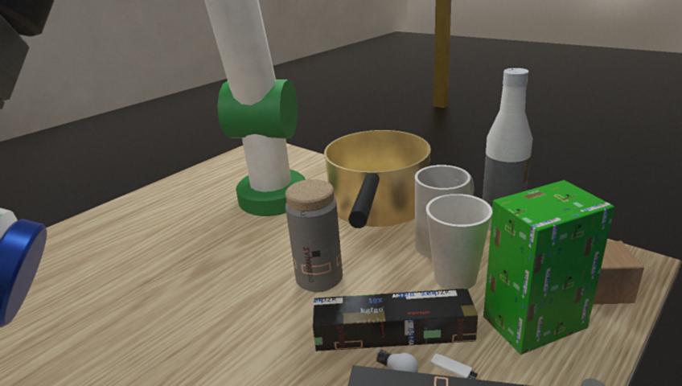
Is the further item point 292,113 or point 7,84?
point 292,113

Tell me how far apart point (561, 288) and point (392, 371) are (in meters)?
0.19

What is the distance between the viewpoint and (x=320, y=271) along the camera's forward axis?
0.61m

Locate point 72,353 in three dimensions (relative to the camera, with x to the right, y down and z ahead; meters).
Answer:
(-0.309, 0.185, 0.563)

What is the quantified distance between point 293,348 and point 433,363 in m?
0.15

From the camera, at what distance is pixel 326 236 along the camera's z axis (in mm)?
588

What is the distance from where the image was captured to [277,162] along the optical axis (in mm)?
794

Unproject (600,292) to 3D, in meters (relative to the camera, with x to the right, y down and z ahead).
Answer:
(0.299, 0.115, 0.563)

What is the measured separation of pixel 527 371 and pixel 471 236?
0.498 feet

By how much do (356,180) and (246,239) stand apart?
0.633 feet

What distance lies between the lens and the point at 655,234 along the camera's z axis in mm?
1839

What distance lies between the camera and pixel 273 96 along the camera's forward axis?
0.73m

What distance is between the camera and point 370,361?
0.52 m

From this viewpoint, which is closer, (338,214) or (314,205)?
(314,205)

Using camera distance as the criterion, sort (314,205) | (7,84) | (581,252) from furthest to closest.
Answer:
(314,205)
(581,252)
(7,84)

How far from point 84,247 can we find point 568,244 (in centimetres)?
68.7

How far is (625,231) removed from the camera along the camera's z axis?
6.140 ft

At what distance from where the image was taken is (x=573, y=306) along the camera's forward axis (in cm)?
51.3

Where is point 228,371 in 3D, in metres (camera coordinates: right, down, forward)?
(-0.121, 0.191, 0.523)

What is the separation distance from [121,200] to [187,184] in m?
0.12

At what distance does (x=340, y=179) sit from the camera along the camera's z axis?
0.74 m

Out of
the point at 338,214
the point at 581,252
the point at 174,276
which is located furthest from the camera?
the point at 338,214

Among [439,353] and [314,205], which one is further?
[314,205]
